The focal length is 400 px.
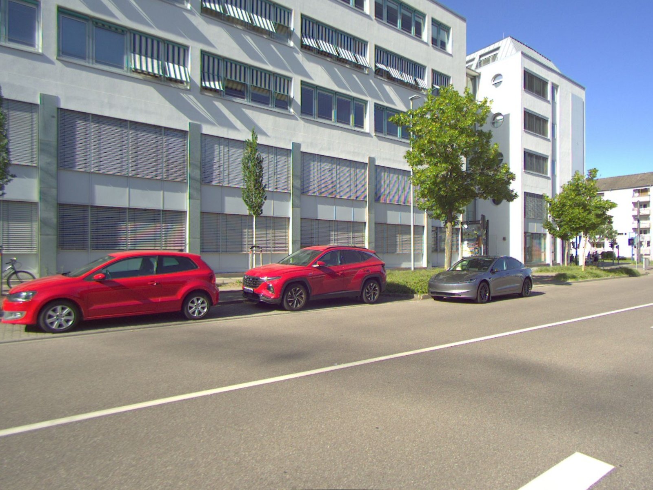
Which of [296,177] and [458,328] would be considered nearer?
[458,328]

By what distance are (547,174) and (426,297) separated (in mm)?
31687

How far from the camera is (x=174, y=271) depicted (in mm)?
8665

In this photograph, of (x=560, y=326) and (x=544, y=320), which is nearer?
(x=560, y=326)

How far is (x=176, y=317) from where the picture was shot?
9.01 metres

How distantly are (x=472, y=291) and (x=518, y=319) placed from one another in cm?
338

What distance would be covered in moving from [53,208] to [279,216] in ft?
32.1

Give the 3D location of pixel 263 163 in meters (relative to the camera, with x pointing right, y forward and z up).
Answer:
(-3.24, 20.76, 3.99)

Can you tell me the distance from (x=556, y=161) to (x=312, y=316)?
3948cm

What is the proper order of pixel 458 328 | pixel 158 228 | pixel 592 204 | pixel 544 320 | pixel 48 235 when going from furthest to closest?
pixel 592 204
pixel 158 228
pixel 48 235
pixel 544 320
pixel 458 328

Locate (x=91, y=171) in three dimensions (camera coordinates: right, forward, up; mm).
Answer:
(-9381, 16453, 2809)

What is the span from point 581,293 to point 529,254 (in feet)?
80.6

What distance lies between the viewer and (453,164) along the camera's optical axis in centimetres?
1663

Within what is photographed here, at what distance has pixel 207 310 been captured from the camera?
31.8 ft

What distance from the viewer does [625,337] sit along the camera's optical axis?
694cm

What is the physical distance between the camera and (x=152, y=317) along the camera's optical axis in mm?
8765

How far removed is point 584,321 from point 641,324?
1026mm

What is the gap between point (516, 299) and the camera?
12.6 m

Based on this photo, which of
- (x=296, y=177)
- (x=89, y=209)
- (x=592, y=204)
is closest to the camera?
(x=89, y=209)

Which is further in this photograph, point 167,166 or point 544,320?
point 167,166

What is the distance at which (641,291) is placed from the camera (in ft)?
49.1

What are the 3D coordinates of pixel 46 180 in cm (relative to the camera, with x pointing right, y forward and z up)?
(-1046, 1548, 230)

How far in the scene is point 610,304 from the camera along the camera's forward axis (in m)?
11.2
